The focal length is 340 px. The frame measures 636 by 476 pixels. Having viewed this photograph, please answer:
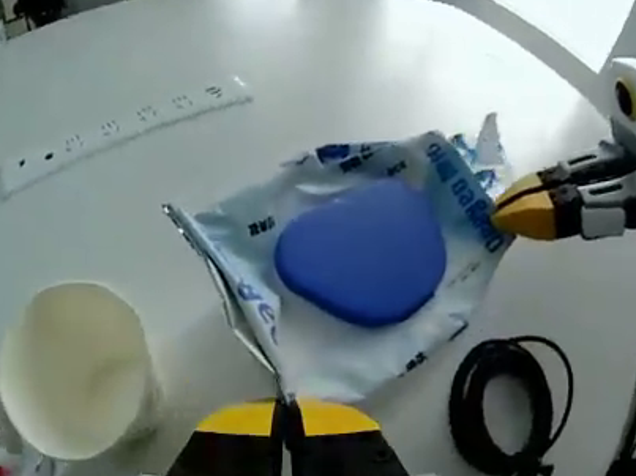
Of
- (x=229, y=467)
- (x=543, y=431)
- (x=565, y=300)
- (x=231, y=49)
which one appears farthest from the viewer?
(x=231, y=49)

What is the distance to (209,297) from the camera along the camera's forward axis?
21.2 cm

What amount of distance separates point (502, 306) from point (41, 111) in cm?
55.3

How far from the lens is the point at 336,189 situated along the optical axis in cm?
18.6

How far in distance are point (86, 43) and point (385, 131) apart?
0.532m

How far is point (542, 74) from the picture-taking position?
682 mm

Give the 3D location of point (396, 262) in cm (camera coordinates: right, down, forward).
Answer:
(4.1, 1.3, 17.3)

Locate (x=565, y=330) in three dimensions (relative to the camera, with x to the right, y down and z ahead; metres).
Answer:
(0.234, 0.085, 0.241)

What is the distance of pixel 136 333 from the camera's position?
119 mm

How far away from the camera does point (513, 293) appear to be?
254 mm

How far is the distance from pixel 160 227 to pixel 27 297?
125mm

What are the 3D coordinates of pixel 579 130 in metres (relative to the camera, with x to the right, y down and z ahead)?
(0.571, -0.233, 0.531)

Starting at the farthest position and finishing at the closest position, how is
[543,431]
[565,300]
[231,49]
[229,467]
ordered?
[231,49], [565,300], [543,431], [229,467]

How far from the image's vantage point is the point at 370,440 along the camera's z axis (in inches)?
3.02

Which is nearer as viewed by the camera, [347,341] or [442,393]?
[347,341]

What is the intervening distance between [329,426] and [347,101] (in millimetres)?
354

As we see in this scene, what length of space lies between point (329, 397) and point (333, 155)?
0.435ft

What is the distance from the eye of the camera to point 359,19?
0.566m

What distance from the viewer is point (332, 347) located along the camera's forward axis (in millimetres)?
137

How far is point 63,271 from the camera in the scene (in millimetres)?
198

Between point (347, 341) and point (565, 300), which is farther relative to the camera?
point (565, 300)

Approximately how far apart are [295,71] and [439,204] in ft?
0.924
